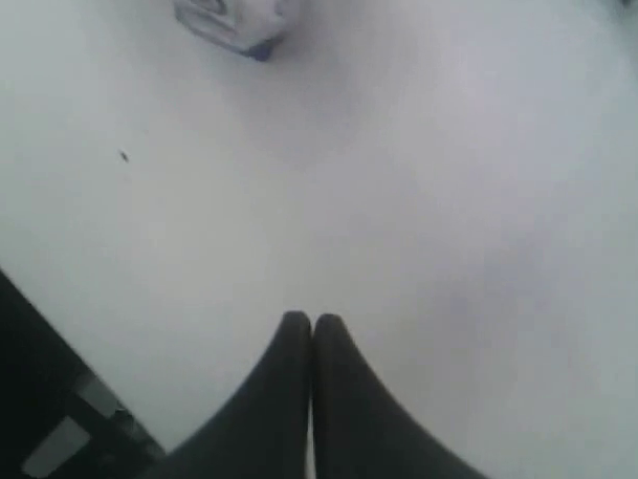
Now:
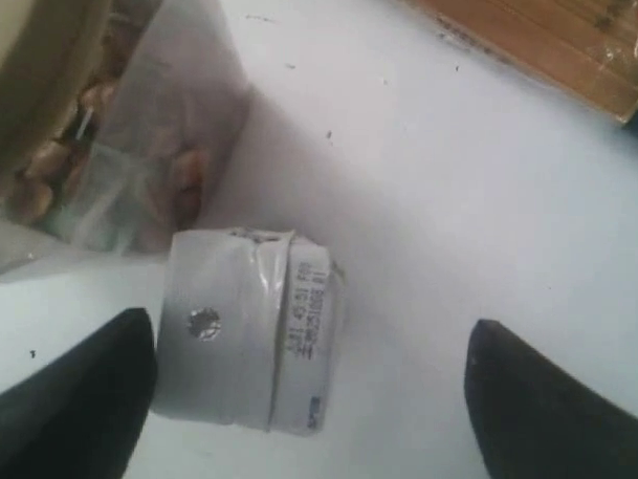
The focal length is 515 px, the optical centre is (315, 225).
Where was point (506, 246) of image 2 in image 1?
[462, 33]
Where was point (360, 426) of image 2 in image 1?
[294, 152]
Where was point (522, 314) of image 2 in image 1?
[455, 96]
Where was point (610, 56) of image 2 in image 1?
out of view
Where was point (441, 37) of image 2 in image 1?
out of view
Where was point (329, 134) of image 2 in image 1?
out of view
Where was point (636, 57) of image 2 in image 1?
out of view
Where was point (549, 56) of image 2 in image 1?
out of view
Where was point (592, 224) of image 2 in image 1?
[537, 35]
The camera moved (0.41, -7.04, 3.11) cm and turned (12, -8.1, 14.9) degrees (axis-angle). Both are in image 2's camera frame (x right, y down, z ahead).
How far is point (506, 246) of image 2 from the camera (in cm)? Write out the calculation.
Same point in image 1: (462, 33)
Lens distortion: small
Corrected for the turn = (462, 33) rotated by (-12, 8.1, -14.9) degrees = (491, 103)
Parallax in y = 103 - 246 = -143 px
Pixels from centre = 103 - 225 = -122 px
Depth = (focal length * move down - pixels from centre * move ahead) / parallax = (515 * (-7.04) - (-122) * 3.11) / (-143) = (-3625.6 - (-379.42)) / (-143) = -3246.18 / (-143) = 22.7 cm
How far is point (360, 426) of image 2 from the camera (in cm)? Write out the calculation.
Same point in image 1: (294, 152)
Lens distortion: small
Corrected for the turn = (294, 152) rotated by (-12, 8.1, -14.9) degrees = (362, 258)
Parallax in y = 258 - 426 = -168 px
Pixels from centre = 258 - 225 = 33 px
Depth = (focal length * move down - pixels from centre * move ahead) / parallax = (515 * (-7.04) - 33 * 3.11) / (-168) = (-3625.6 - 102.63) / (-168) = -3728.23 / (-168) = 22.2 cm
